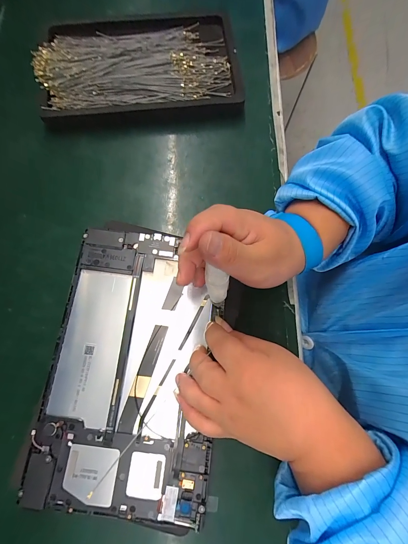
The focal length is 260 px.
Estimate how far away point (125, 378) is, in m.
0.228
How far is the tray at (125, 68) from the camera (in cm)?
34.4
